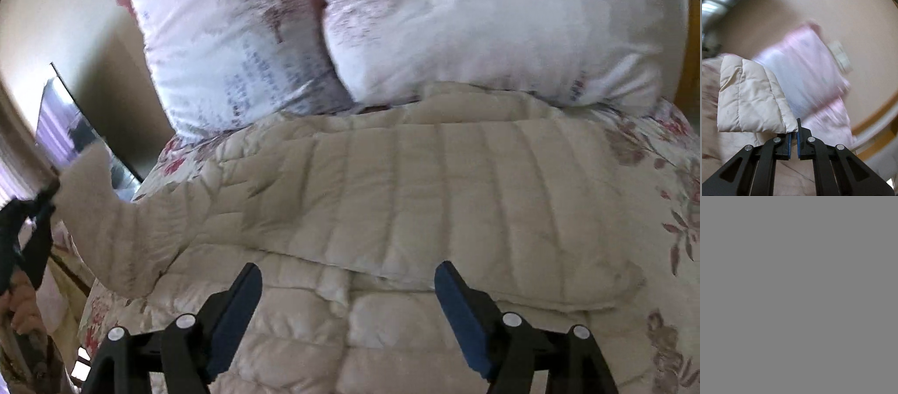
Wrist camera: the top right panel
depth reading for the switch plate @ 839,54: 46.9 centimeters
direct distance point 852,54–the switch plate @ 839,54: 9.6 centimeters
camera depth of point 827,48: 45.7 centimeters
more remote of point 728,82 and point 852,54: point 852,54
point 795,114 distance from viewpoint: 44.9 centimeters
viewer distance to point 723,143: 14.6 centimeters
point 805,116 distance from lens: 48.5 centimeters
point 823,119 camera distance: 51.1 centimeters
